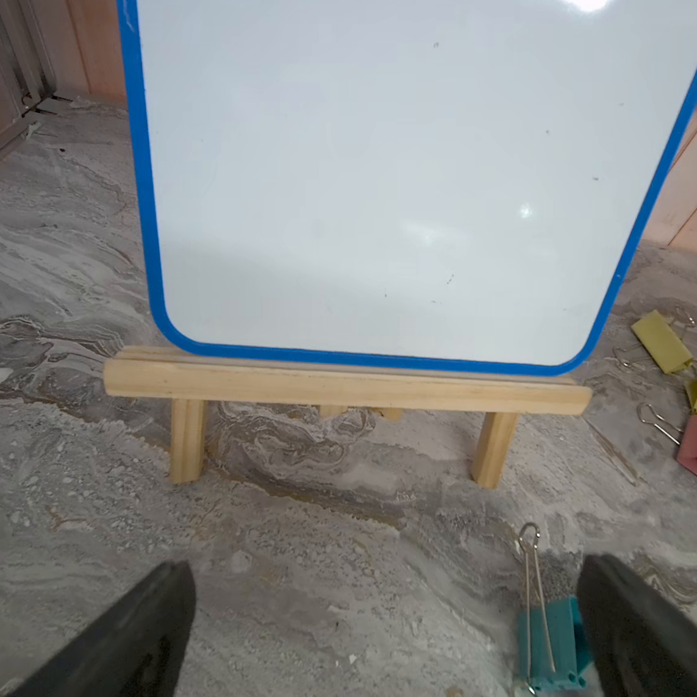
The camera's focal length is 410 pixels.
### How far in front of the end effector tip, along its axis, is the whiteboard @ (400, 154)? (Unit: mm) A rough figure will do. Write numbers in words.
one hundred four millimetres

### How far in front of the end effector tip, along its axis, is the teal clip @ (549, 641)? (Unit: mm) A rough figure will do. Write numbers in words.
forty-six millimetres

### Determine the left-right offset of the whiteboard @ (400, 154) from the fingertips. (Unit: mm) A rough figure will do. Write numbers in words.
right by five millimetres

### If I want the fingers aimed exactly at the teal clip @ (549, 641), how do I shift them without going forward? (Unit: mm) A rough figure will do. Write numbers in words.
right by seventy-four millimetres, down by one hundred eleven millimetres

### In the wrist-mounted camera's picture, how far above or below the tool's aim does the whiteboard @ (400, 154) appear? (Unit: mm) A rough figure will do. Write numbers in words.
up by seventy-six millimetres

